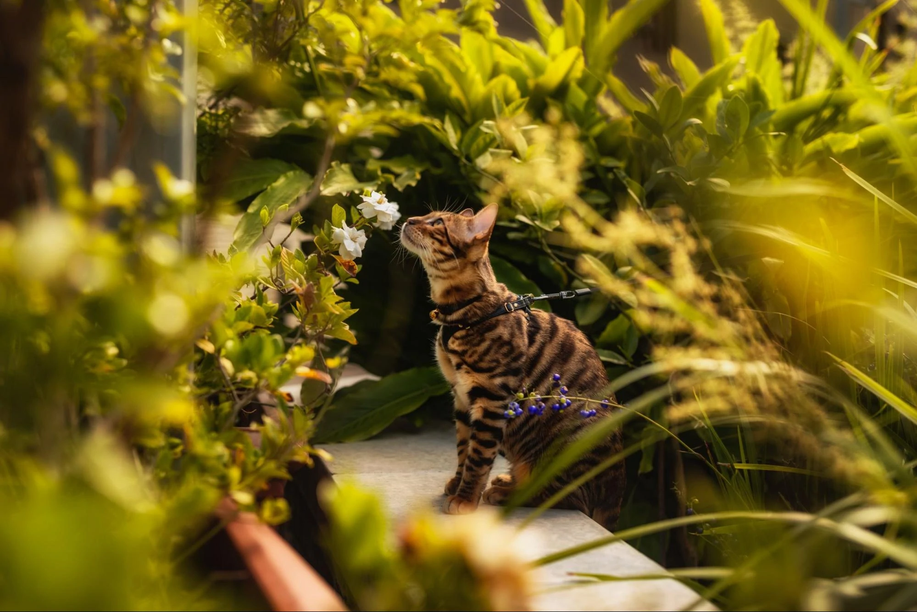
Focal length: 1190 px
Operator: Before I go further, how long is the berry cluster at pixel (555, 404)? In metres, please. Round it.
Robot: Around 0.1 metres
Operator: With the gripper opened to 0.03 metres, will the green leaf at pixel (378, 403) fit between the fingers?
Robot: No
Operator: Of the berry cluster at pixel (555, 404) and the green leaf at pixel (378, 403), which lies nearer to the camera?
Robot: The berry cluster
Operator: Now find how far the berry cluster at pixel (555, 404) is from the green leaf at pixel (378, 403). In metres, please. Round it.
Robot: Around 0.3 metres
